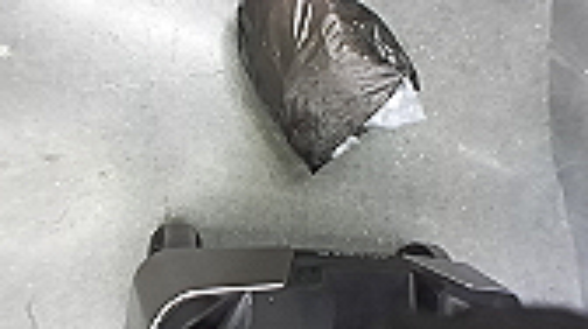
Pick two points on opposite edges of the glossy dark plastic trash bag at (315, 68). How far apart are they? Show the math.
True size ≈ 24.3 cm
Endpoints: (259, 97), (387, 31)
Size in the image = √((387 - 259)² + (97 - 31)²) = 144 px
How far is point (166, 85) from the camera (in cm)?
59.4
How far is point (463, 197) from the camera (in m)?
0.95
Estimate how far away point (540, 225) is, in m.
1.12
